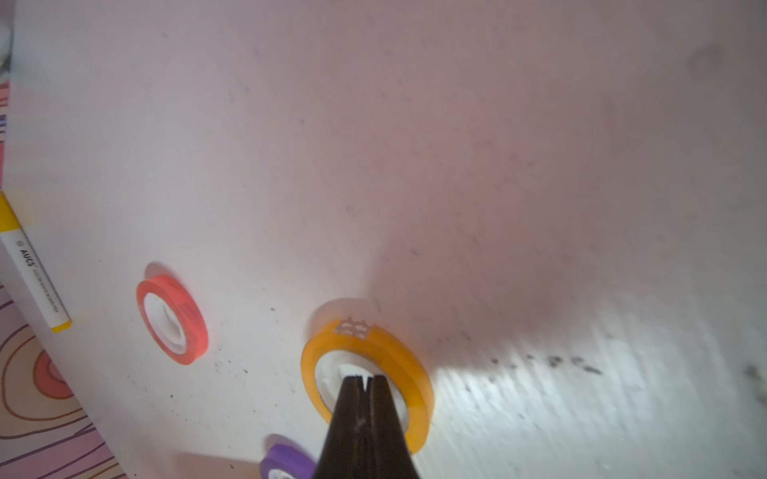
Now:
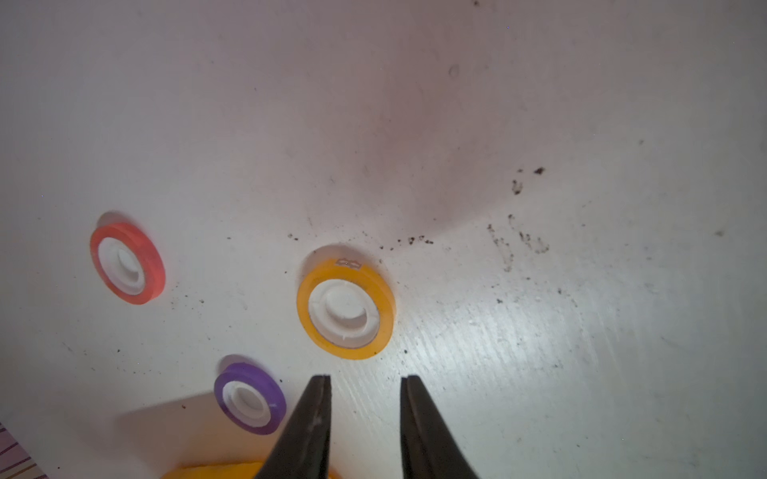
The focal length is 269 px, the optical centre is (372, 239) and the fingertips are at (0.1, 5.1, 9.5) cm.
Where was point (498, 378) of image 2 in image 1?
out of view
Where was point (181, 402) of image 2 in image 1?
[229, 462]
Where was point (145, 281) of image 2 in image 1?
[186, 342]
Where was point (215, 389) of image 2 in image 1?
[260, 467]
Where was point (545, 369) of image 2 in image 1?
out of view
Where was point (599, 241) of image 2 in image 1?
out of view
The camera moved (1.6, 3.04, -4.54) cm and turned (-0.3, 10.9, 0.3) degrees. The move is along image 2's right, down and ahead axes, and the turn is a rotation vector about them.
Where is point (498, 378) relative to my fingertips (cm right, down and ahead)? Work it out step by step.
Same point in image 1: out of view, so can't triangulate
Depth ≈ 13.8 cm
Right of the camera ≈ 6.5 cm
Down from the camera ≈ 6.6 cm
From the fingertips = (right, down, depth) − fingertips = (6.5, 6.6, 13.8) − (0.1, 5.1, 9.5) = (6.4, 1.5, 4.3) cm
Between the fingers? no
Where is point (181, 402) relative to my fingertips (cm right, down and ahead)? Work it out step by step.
Same point in image 1: (229, 462)
Lens distortion: small
With the camera's turn undone = (229, 462) rotated by (0.3, -10.9, -0.3) degrees = (157, 490)
Shift in y = 490 − 402 = 88 px
Pixels from centre = 490 − 239 = 251 px
Depth = (focal length × move down − pixels from centre × move ahead) ÷ shift = (269 × 3.04 − 251 × (-4.54)) ÷ 88 = (817.76 − (-1139.54)) ÷ 88 = 1957.3 ÷ 88 = 22.2 cm
Right of the camera ≈ -15.8 cm
Down from the camera ≈ 12.6 cm
From the fingertips = (right, down, depth) − fingertips = (-15.8, 12.6, 22.2) − (0.1, 5.1, 9.5) = (-15.9, 7.5, 12.7) cm
Between the fingers? no
